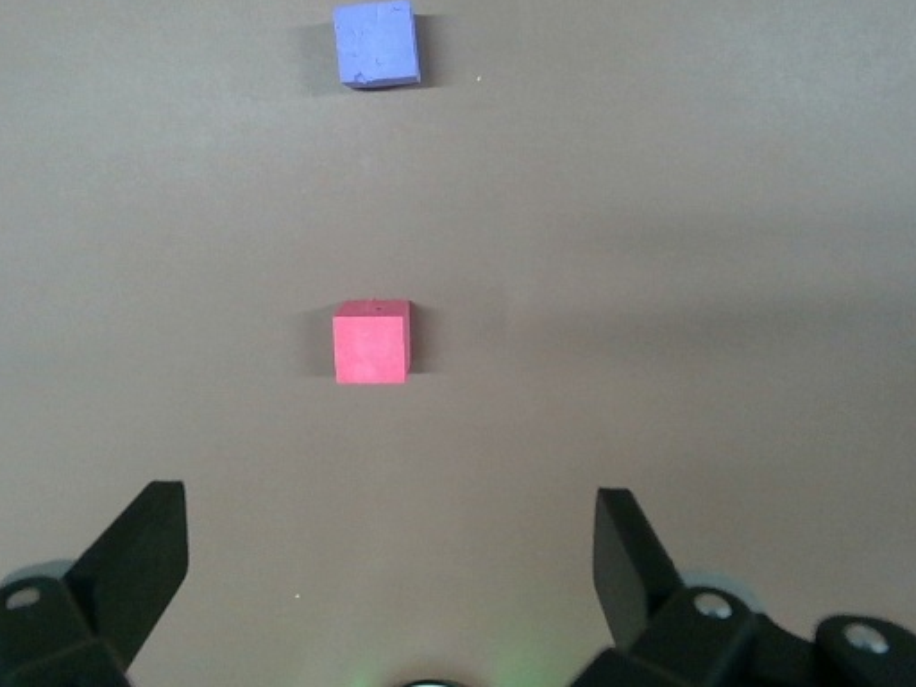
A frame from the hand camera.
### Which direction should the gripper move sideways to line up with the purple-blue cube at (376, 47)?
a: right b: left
b

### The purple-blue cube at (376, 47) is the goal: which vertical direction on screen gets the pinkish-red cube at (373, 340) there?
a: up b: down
a

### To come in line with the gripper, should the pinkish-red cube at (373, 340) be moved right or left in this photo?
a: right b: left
a

